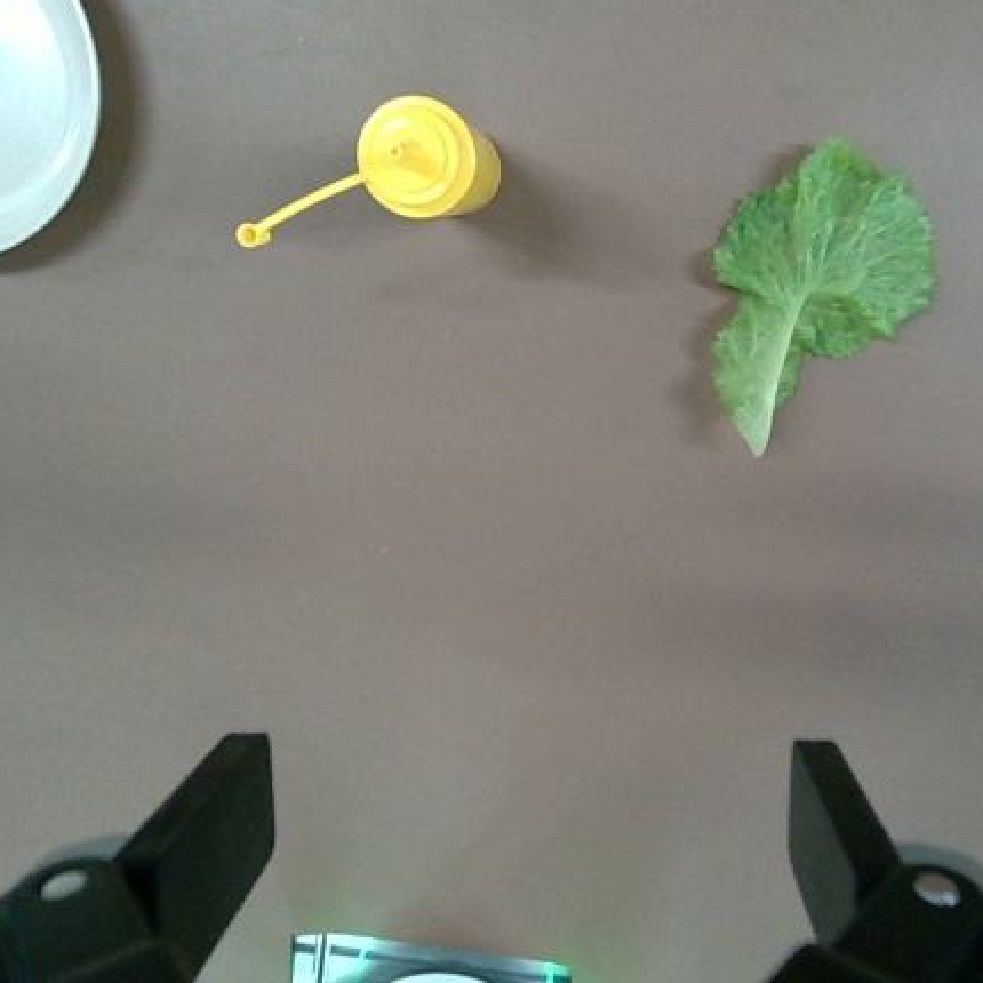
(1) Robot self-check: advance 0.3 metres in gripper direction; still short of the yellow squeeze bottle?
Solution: no
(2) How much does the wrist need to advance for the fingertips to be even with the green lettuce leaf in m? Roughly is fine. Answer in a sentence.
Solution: I'd say 0.34 metres.
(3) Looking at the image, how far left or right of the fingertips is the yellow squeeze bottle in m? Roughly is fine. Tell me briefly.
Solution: 0.05 metres left, more or less.
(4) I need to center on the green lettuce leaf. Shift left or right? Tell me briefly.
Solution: Right.
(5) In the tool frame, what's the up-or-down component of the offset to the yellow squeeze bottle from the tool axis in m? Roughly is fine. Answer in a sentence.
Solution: You need 0.15 metres up.
